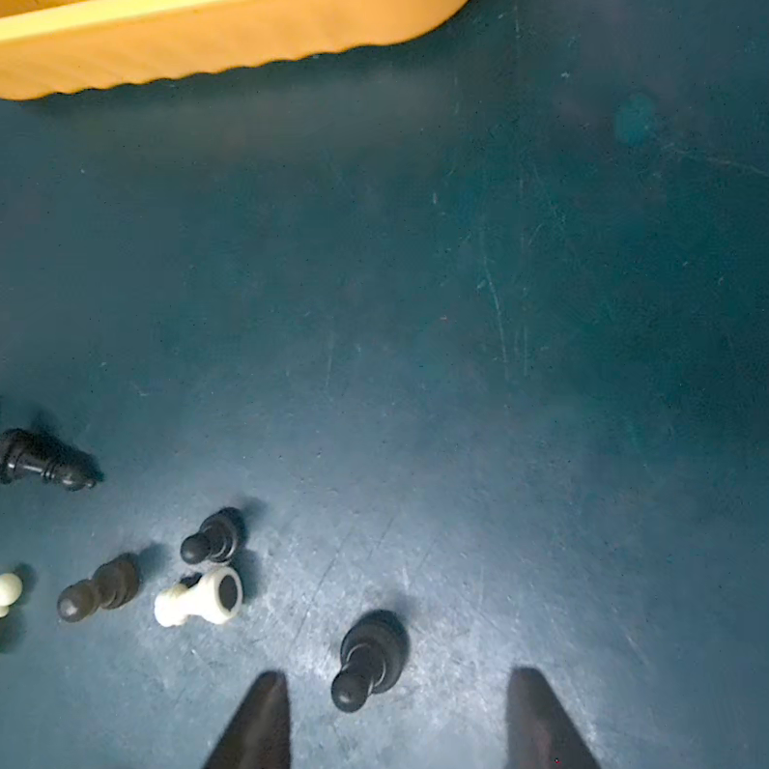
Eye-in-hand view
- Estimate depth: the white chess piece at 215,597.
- ~22.0 cm
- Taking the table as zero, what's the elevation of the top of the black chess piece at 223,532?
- ~2.4 cm
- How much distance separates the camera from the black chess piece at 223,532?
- ~23.0 cm
